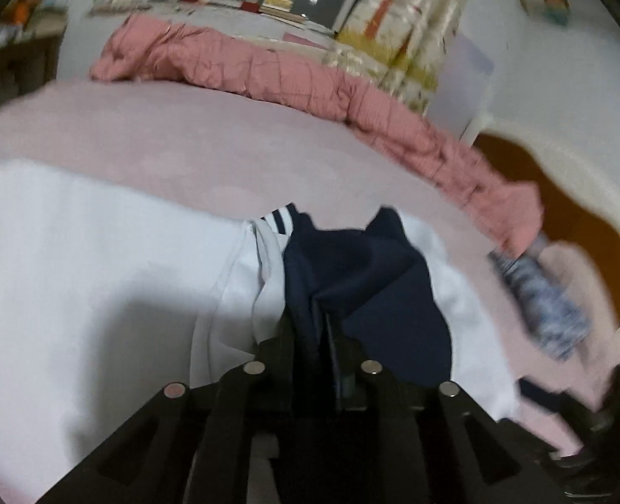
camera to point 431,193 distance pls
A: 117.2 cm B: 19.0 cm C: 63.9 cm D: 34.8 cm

C

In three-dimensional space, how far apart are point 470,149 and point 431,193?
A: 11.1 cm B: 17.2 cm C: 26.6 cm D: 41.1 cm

D

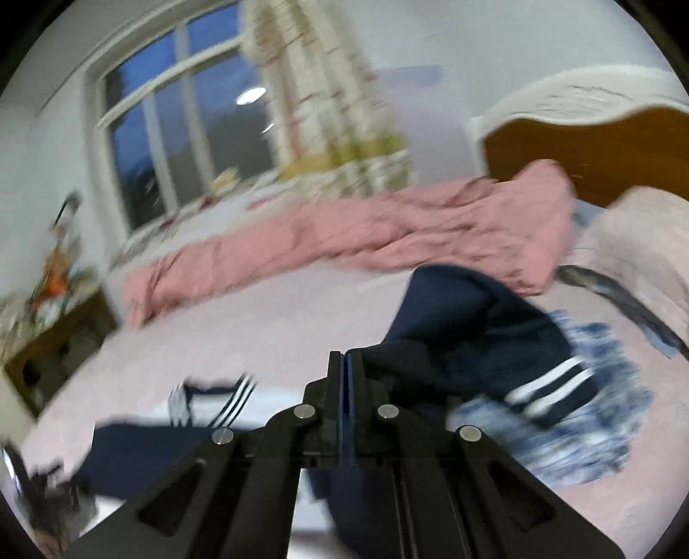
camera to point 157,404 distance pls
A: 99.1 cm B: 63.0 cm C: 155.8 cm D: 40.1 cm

D

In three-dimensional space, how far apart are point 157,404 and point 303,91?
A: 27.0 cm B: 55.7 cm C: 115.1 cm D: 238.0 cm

C

